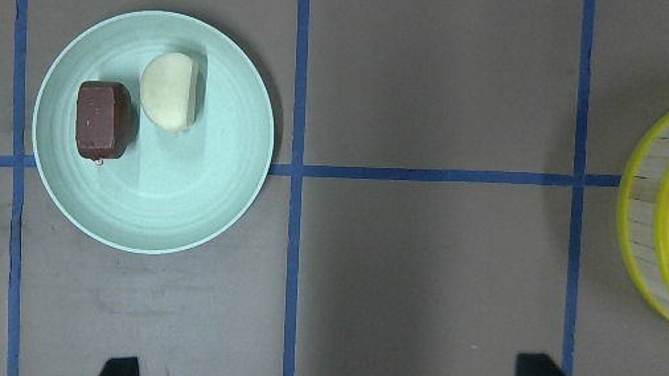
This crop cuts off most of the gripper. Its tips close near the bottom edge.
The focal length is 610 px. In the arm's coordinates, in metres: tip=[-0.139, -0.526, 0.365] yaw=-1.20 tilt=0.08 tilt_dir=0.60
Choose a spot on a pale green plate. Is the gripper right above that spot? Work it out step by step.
Pale green plate: pixel (180, 187)
Where the gripper would land: (299, 206)
Error right in the picture ≈ -0.102 m
Error up in the picture ≈ 0.018 m
Picture right, in the arm's axes = (cos(yaw), sin(yaw)) = (cos(-1.20), sin(-1.20)) = (0.362, -0.932)
Picture up, in the arm's axes = (-sin(yaw), cos(yaw)) = (0.932, 0.362)
Move = error right · picture right + error up · picture up = -0.102 · (0.362, -0.932) + 0.018 · (0.932, 0.362) = (-0.020, 0.102) m
Goal = tip + move = (-0.139, -0.526) + (-0.020, 0.102) = (-0.159, -0.424) m
Length of the move = √((-0.020)² + 0.102²) = 0.104 m
Lined up (within 0.02 m)? 0.104 ≥ 0.02, so no
